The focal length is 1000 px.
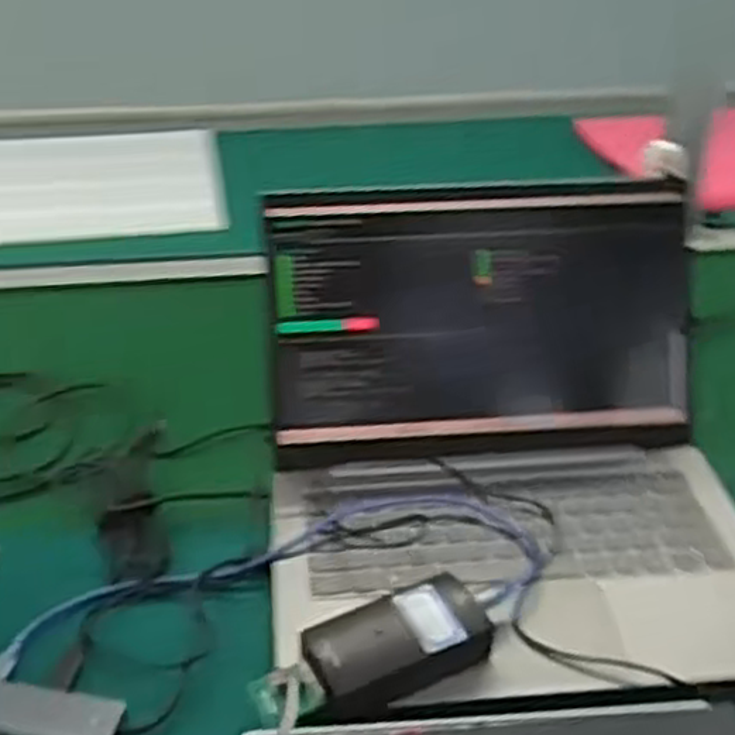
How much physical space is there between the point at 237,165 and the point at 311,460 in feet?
2.664

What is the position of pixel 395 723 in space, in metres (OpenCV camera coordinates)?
(0.015, 0.194, 0.564)

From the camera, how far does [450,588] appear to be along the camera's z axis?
0.623 metres

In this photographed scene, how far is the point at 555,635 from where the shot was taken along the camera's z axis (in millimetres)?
642

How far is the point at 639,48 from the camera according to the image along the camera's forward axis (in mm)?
1199

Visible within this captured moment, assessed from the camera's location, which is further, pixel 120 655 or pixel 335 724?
pixel 120 655

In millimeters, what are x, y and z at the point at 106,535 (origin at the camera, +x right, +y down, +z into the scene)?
(-180, 115, 699)

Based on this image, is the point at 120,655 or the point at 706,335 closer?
the point at 120,655

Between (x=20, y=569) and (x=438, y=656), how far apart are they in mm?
281

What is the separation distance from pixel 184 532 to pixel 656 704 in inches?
12.76

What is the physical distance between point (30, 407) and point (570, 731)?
0.517 metres

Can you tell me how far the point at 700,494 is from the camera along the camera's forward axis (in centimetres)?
74.6

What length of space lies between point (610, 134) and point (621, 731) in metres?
0.973

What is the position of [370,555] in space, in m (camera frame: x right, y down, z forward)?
(0.002, 0.126, 0.688)

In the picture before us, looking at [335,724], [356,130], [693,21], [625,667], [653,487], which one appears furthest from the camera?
[356,130]

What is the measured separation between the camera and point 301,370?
0.756 meters

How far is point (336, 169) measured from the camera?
150.9cm

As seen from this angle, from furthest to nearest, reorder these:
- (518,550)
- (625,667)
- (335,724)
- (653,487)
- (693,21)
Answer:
(693,21) > (653,487) > (518,550) > (625,667) > (335,724)

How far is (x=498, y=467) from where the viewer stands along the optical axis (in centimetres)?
78.2

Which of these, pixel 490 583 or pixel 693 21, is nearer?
pixel 490 583

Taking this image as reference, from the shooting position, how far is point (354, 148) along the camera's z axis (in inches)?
59.01

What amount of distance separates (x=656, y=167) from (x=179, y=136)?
82.0 cm

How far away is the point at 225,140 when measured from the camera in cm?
145.3
